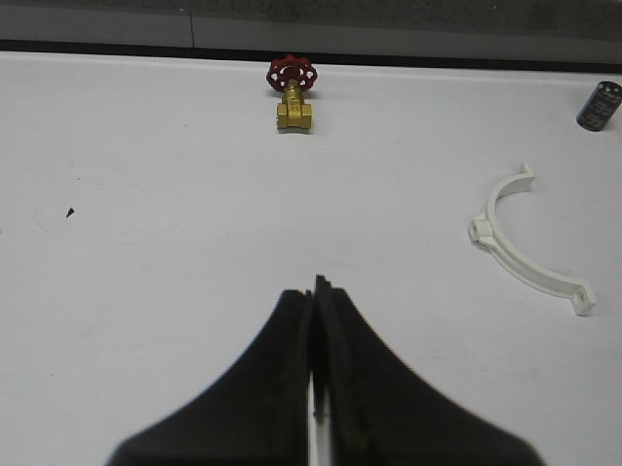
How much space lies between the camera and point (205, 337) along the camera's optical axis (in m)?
0.333

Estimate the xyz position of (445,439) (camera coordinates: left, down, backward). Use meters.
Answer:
(-0.017, 0.028, -0.060)

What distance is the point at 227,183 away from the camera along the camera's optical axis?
0.429 meters

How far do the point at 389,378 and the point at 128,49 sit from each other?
1.819 ft

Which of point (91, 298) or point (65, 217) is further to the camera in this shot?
point (65, 217)

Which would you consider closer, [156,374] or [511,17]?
[156,374]

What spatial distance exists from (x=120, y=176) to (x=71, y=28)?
213mm

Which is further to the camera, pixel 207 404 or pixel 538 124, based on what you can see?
pixel 538 124

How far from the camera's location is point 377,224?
41.4 centimetres

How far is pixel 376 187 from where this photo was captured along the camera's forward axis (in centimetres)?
44.3

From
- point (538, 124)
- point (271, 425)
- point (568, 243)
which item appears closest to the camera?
point (271, 425)

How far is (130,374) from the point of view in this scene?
1.022 feet

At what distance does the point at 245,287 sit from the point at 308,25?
12.64 inches

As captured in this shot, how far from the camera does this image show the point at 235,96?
512 mm

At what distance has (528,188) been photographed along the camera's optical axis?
45.5cm

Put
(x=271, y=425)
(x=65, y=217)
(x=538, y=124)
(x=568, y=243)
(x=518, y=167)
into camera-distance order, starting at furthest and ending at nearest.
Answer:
1. (x=538, y=124)
2. (x=518, y=167)
3. (x=568, y=243)
4. (x=65, y=217)
5. (x=271, y=425)

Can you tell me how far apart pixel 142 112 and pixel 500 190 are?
1.154 feet

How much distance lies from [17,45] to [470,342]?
0.547 metres

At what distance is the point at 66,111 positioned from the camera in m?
0.470

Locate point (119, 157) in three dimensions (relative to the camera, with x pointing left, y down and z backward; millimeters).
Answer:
(175, -49, -436)

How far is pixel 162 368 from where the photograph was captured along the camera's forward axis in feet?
1.036

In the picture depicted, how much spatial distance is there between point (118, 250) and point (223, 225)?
3.25 inches

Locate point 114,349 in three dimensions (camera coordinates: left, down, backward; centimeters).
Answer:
(13.2, 9.2, -32.2)
